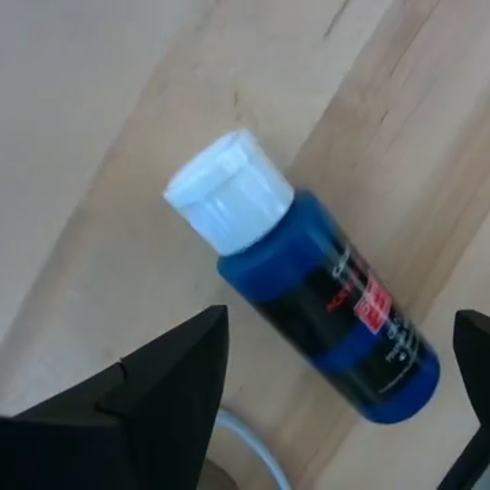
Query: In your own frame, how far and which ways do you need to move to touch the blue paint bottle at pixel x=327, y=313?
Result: 0.5 cm left; 0.6 cm up; 0.5 cm back
